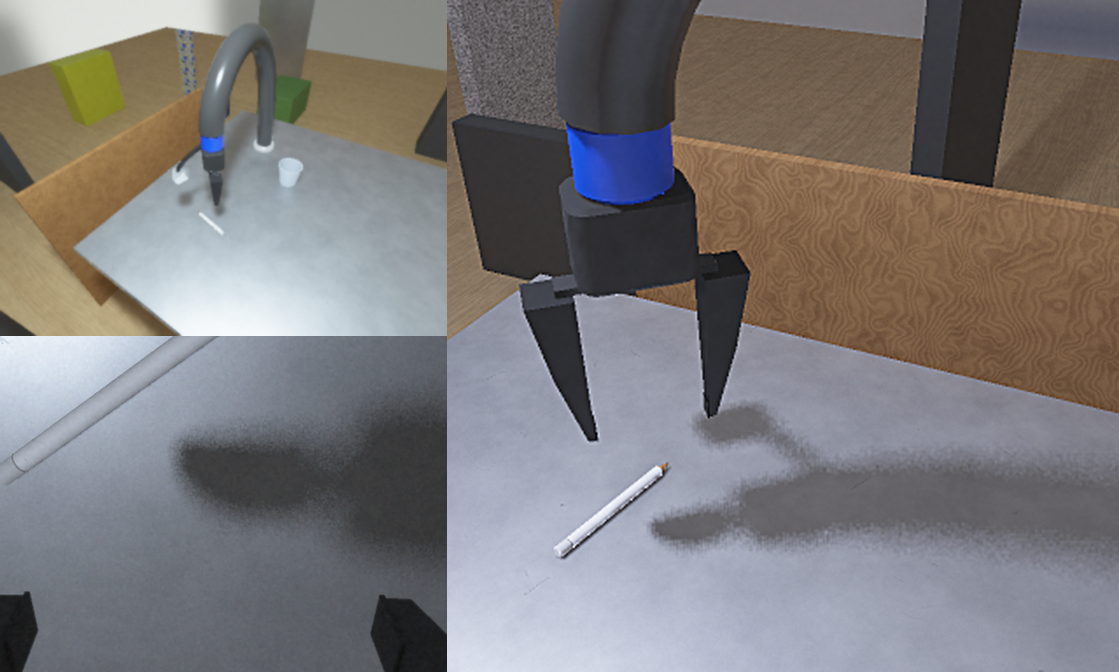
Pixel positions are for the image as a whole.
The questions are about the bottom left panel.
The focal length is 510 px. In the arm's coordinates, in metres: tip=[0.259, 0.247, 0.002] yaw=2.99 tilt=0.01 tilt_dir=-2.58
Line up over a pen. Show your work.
Pen: pixel (123, 387)
Spot straight below the gripper: (202, 441)
Gap right in the picture ≈ -0.029 m
Gap up in the picture ≈ 0.026 m
Picture right, in the arm's axes = (cos(yaw), sin(yaw)) = (cos(2.99), sin(2.99)) = (-0.989, 0.151)
Picture up, in the arm's axes = (-sin(yaw), cos(yaw)) = (-0.151, -0.989)
Move = gap right × picture right + gap up × picture up = -0.029 × (-0.989, 0.151) + 0.026 × (-0.151, -0.989) = (0.025, -0.030) m
Goal = tip + move = (0.259, 0.247) + (0.025, -0.030) = (0.284, 0.217) m
Distance to move = √(0.025² + (-0.030)²) = 0.039 m
Lined up to begin with (within 0.02 m)? 0.039 ≥ 0.02, so no
